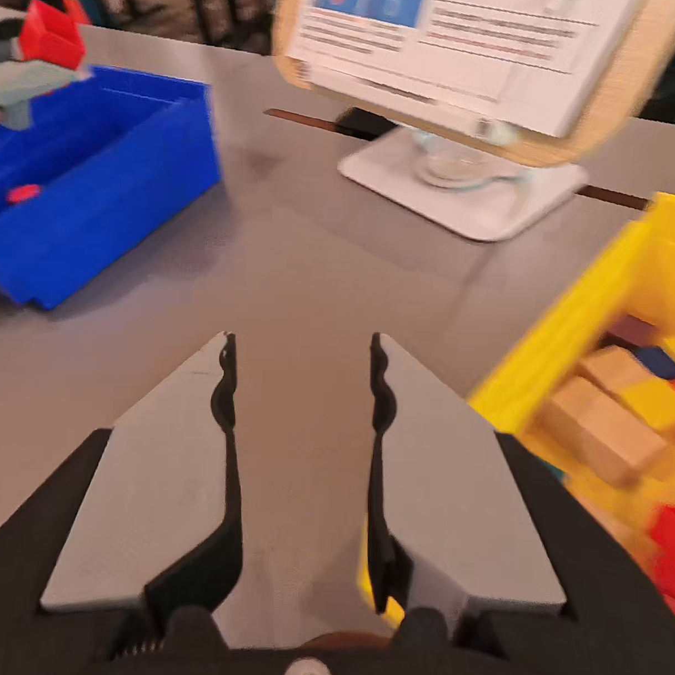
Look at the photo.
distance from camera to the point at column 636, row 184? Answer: 19.3 inches
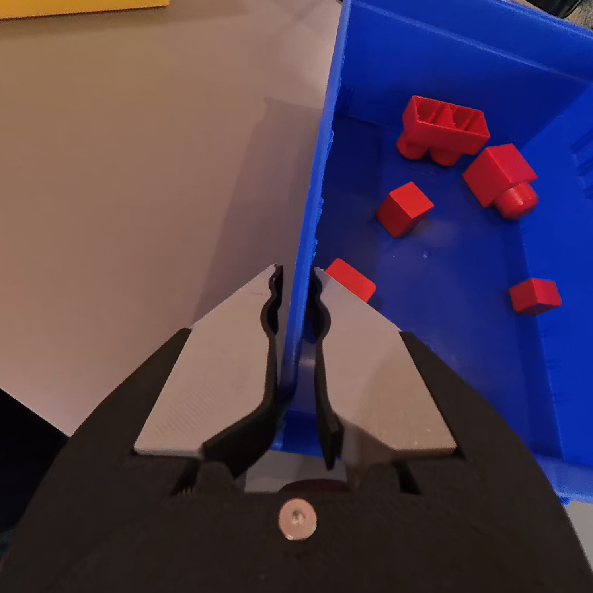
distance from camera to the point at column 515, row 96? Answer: 10.4 inches
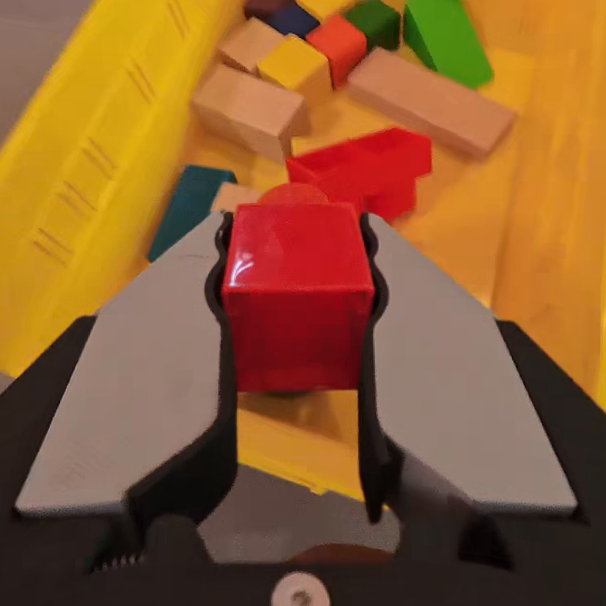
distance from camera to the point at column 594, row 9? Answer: 8.1 inches
